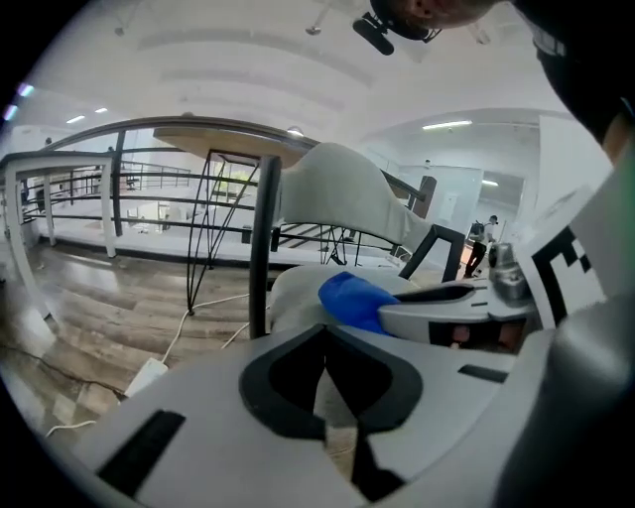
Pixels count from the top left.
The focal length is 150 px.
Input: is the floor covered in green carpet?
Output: no, it looks like wood
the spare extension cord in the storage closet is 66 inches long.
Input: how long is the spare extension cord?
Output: 66 inches
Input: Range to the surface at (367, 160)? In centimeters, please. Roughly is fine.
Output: 46
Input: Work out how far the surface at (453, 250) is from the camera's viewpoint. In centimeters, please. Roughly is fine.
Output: 33
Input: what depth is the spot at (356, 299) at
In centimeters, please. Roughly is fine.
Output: 16
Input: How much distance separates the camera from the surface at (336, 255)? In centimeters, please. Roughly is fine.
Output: 104
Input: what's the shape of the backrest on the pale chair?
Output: it's curved with a rounded top.
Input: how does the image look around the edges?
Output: it's dark in the corners and the view is bent like a fisheye lens.
